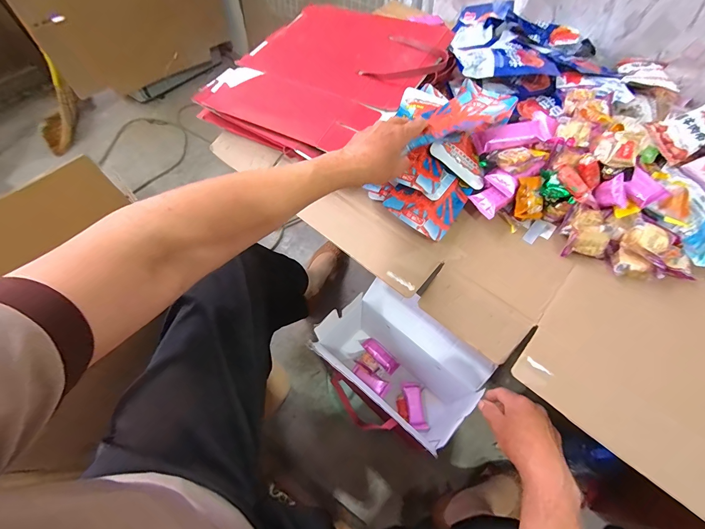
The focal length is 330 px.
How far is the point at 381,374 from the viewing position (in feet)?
2.458

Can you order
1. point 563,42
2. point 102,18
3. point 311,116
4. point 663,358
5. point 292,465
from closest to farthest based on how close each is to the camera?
point 663,358 < point 311,116 < point 563,42 < point 292,465 < point 102,18

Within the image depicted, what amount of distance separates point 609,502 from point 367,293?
2.158 feet

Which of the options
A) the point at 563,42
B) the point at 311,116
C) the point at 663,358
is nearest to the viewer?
the point at 663,358

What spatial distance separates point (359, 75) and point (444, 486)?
2.783ft

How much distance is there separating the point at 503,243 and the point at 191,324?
0.455 metres

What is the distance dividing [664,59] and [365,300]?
68.0cm

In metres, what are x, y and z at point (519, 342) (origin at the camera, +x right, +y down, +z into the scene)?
(0.215, 0.100, 0.424)

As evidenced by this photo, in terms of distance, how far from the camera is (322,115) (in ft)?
1.788

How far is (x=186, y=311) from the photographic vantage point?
1.482 feet

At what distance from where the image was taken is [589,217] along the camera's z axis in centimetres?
44.8

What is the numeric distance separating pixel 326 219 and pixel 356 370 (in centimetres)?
39.1

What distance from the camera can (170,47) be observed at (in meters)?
1.372

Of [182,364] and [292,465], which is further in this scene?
[292,465]

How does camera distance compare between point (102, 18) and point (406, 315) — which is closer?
point (406, 315)

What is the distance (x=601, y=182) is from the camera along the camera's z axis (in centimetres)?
44.6

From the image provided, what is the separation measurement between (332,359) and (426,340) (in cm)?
17.3

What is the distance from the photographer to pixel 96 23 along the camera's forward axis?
1145 millimetres

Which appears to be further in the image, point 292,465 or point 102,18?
point 102,18

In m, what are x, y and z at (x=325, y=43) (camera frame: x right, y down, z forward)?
(-0.053, -0.423, 0.630)

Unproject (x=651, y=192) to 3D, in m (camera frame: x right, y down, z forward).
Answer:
(0.388, -0.093, 0.425)

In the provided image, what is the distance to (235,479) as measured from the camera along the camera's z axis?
40.0 cm

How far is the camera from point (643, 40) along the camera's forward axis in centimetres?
57.4
